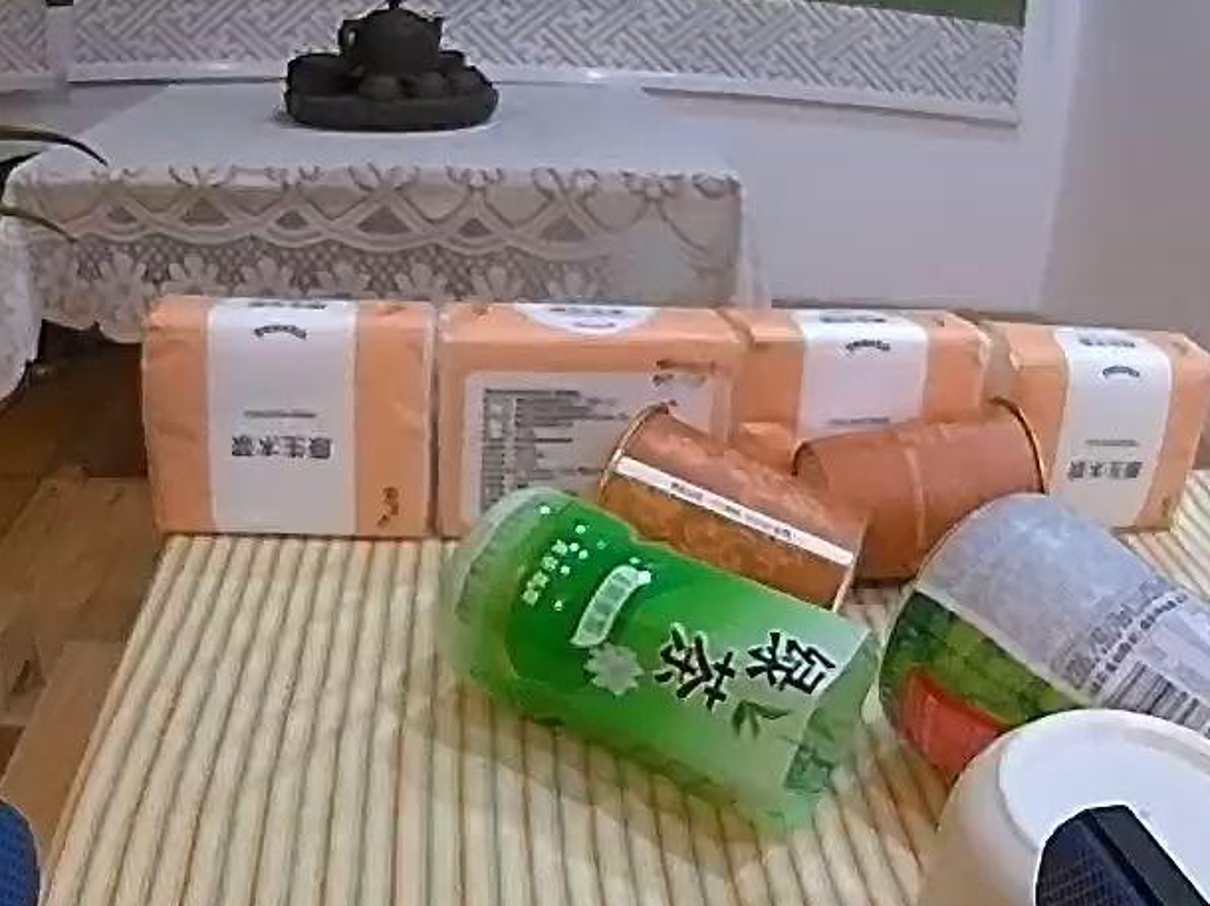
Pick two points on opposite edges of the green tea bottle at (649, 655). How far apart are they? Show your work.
Real span ≈ 5.7 cm
Edges: (609, 746), (692, 560)
Apparent span = √((692 - 609)² + (746 - 560)²) = 204 px
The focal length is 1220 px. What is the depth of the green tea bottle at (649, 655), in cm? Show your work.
Depth = focal length · real span / apparent span = 1220 · 5.7 / 204 = 34.1 cm
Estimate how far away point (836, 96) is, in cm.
179.3
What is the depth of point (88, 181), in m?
1.08
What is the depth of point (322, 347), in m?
0.45
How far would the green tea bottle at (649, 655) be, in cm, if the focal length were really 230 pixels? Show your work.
Depth = focal length · real span / apparent span = 230 · 5.7 / 204 = 6.4 cm
